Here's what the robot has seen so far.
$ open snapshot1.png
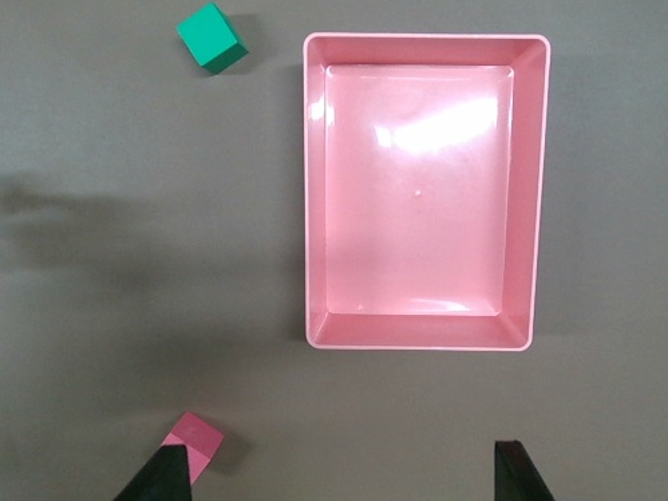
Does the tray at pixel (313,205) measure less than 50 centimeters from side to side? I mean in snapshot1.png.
yes

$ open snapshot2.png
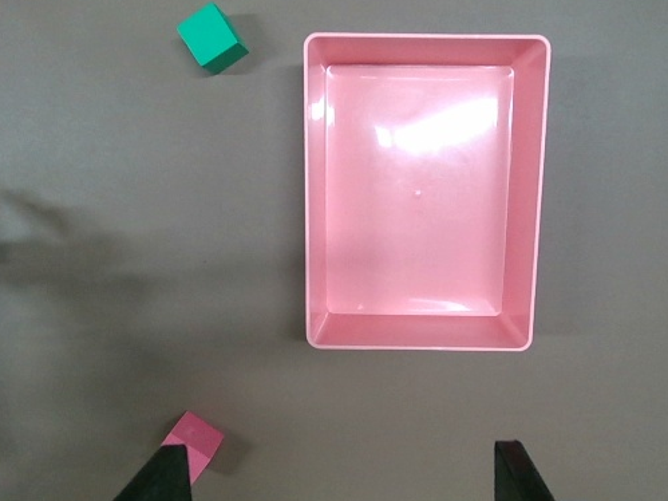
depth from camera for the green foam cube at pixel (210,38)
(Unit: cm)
55.1 centimeters

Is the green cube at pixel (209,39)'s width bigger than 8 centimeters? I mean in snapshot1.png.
no

